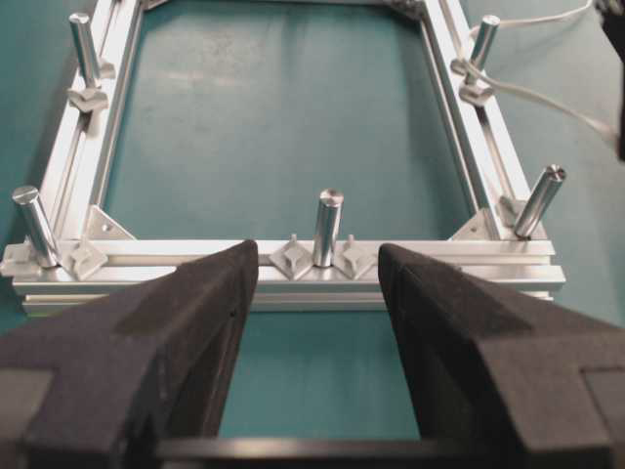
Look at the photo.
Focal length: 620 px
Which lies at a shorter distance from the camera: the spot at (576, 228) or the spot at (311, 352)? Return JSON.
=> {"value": "spot at (311, 352)"}
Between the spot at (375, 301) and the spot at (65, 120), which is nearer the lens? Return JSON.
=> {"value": "spot at (375, 301)"}
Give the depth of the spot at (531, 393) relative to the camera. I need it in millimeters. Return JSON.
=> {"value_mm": 68}
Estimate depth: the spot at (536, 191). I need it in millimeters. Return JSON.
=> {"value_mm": 347}
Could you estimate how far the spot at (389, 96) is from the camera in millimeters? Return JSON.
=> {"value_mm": 496}
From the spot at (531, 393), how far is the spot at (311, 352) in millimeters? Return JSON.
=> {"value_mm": 281}
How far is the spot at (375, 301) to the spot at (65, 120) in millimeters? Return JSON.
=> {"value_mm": 237}
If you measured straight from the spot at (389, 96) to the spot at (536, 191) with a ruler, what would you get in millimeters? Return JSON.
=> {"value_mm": 182}
